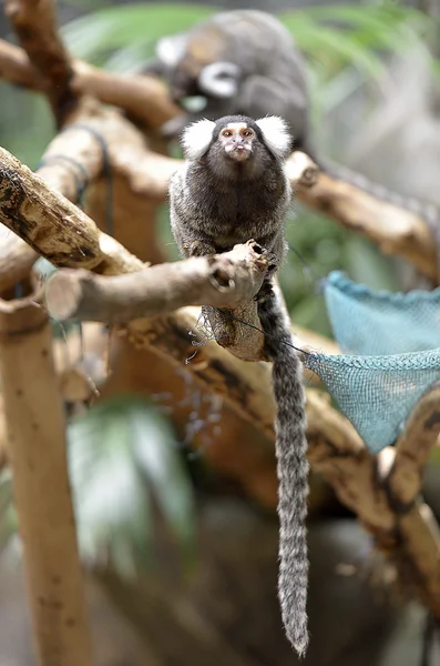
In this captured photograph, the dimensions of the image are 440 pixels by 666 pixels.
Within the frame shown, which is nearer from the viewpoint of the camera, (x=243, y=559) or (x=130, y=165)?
(x=130, y=165)

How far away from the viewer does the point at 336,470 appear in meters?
2.03

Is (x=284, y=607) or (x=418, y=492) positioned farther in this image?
(x=418, y=492)

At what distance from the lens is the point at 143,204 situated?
2689mm

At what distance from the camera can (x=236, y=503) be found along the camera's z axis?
3.30 meters

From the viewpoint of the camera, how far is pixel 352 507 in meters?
2.17

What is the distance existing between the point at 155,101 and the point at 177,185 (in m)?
1.74

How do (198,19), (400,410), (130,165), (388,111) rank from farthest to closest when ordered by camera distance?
(388,111) > (198,19) > (130,165) > (400,410)

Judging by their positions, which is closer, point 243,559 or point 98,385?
point 98,385

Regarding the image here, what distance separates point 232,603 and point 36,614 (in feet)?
4.42

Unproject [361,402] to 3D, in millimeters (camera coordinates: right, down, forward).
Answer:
(303, 148, 1519)

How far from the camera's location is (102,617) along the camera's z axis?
3.13 metres

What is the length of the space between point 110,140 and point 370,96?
2.80m

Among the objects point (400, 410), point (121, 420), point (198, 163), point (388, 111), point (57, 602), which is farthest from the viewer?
point (388, 111)

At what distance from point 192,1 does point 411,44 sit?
2409 millimetres

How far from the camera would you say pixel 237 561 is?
10.4 ft

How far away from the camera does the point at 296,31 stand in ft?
11.1

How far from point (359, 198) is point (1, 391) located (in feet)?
5.10

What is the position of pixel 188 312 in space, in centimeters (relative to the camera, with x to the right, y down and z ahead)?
(-7, -5, 165)

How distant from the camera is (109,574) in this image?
118 inches

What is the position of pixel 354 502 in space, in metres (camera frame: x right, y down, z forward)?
(0.40, 0.51, 2.12)

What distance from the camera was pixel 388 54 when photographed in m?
4.74

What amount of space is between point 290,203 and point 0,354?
34.7 inches
